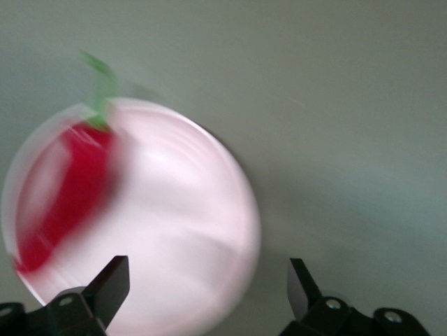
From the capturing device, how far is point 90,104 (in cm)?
23.4

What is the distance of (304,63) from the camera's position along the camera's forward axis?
22.9 cm

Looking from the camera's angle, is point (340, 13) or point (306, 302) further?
point (340, 13)

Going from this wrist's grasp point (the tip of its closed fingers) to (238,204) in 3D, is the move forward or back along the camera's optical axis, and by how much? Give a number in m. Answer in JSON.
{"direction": "forward", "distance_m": 0.059}

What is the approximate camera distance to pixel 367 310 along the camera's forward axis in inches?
9.73

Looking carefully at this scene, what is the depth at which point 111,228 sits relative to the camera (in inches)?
9.15

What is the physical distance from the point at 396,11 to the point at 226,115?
0.17 metres

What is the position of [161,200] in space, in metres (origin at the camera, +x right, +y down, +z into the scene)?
(-0.055, 0.025, 0.230)

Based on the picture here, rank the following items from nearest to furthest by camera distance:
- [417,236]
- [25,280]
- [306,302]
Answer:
[306,302] < [25,280] < [417,236]

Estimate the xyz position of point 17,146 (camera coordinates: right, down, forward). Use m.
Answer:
(-0.185, -0.022, 0.237)

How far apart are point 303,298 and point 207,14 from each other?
22.2 centimetres

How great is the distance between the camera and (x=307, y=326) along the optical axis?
8.5 centimetres

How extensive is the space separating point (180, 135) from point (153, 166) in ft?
0.12

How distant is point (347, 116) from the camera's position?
23.3cm

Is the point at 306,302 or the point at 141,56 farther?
the point at 141,56

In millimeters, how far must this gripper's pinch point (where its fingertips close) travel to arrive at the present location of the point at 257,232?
84

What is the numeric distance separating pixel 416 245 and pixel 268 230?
135 mm

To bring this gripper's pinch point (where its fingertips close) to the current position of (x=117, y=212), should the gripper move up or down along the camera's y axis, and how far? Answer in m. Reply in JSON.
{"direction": "up", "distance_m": 0.026}

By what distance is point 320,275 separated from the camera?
0.24 metres

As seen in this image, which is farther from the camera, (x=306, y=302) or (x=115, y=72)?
(x=115, y=72)

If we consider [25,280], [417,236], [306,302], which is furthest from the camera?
[417,236]

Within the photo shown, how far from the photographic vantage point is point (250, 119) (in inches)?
9.16

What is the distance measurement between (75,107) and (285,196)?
19.9cm

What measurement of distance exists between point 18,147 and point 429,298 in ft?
1.29

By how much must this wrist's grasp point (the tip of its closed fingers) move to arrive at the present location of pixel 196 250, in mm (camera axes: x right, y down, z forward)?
(-15, 6, 68)

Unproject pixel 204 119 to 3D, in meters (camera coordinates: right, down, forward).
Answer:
(-0.018, -0.044, 0.233)

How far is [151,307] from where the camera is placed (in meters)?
0.24
